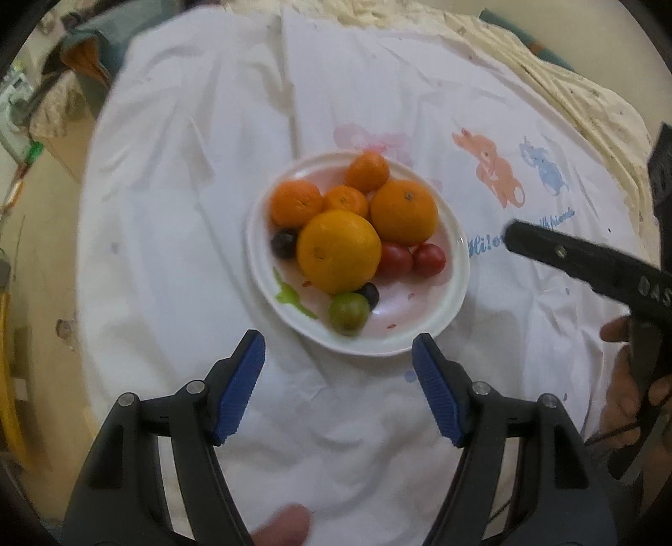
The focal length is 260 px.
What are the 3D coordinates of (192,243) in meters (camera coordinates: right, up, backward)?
(-0.120, 0.022, -0.190)

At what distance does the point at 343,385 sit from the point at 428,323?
0.083 m

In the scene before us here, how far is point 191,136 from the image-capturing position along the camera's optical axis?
22.8 cm

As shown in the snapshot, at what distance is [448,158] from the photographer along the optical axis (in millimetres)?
283

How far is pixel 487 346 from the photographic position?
0.206 m

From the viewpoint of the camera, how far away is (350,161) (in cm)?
24.5

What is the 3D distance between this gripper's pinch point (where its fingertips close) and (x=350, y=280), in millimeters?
62

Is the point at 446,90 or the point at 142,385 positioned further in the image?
the point at 446,90

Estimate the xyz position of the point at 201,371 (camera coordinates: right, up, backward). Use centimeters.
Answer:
(-9.6, -7.1, -15.4)

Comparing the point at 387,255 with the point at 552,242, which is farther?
the point at 387,255

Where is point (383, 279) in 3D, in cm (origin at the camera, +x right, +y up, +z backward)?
(4.0, -0.8, -22.6)

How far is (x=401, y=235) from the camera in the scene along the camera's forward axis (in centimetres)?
21.2

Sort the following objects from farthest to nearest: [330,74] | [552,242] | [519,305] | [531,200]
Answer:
[330,74], [531,200], [519,305], [552,242]

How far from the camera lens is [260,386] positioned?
0.167m

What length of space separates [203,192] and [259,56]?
11.63 inches

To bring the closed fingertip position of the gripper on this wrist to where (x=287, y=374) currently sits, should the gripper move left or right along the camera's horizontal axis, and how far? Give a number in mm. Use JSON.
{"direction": "left", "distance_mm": 36}

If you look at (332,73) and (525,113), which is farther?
(525,113)

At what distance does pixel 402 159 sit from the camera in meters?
0.275

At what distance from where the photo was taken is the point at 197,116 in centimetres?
24.1

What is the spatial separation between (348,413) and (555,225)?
1.245ft

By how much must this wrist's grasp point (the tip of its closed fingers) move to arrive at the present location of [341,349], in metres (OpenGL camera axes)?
(0.003, -0.019, -0.040)

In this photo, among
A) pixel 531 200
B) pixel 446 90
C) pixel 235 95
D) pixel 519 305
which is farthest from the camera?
pixel 446 90

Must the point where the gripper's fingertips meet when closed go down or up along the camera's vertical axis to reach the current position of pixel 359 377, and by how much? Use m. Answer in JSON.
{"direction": "down", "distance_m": 0.047}

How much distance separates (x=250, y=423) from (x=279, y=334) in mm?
71

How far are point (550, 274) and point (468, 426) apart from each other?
31.2 cm

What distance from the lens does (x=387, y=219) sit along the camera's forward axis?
210 millimetres

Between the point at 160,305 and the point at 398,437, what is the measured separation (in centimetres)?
20.6
